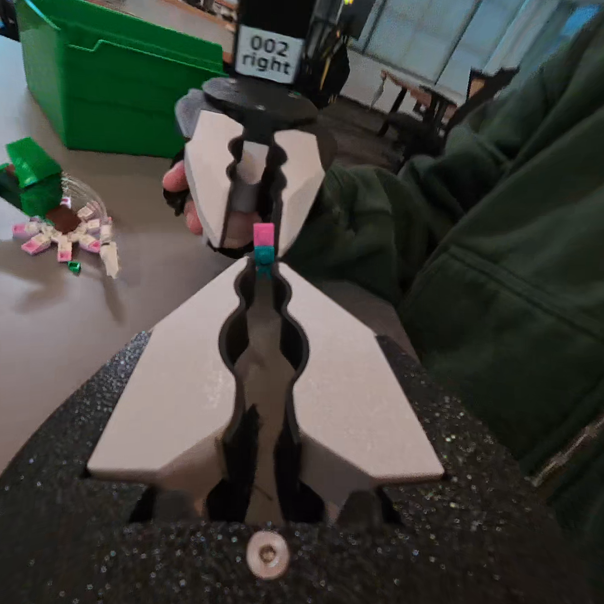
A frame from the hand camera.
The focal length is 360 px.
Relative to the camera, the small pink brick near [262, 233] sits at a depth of 14.1 cm.
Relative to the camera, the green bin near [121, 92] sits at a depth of 33.4 cm.
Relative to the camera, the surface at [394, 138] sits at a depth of 512.1 cm.
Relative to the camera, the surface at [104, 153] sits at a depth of 36.6 cm.
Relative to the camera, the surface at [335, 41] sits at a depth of 281.1 cm.
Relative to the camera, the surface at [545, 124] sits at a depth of 26.3 cm.
